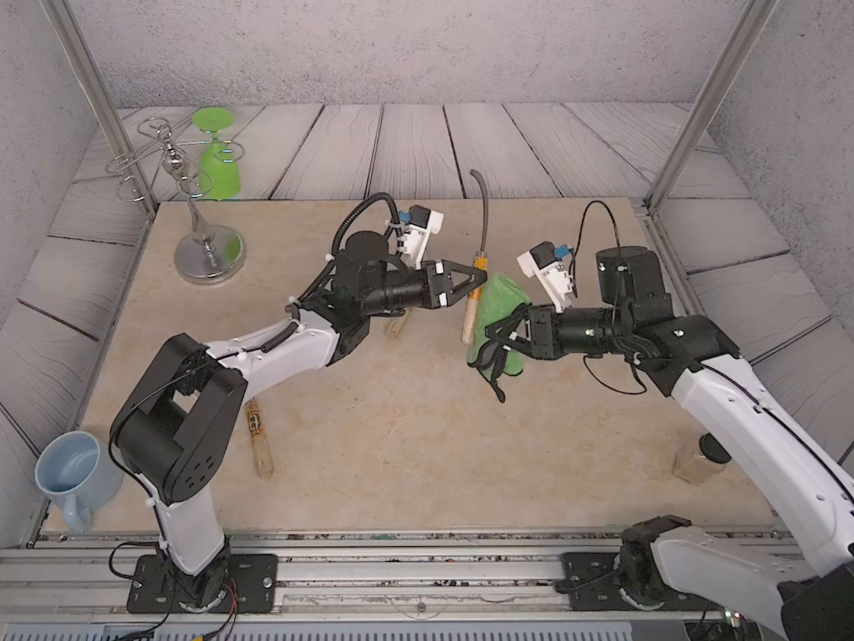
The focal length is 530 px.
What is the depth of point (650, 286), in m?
0.592
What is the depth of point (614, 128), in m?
1.126
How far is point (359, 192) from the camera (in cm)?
125.7
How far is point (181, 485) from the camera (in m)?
0.473
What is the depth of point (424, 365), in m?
0.975
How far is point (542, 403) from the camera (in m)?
0.925
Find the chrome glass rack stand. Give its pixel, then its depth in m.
(213, 256), 1.135 m
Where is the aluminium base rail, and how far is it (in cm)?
(502, 576), 76.2 cm
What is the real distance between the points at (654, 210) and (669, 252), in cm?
11.6
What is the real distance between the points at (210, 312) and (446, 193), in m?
0.595
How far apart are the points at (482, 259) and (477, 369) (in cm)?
15.8
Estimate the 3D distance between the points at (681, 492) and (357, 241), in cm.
65.1
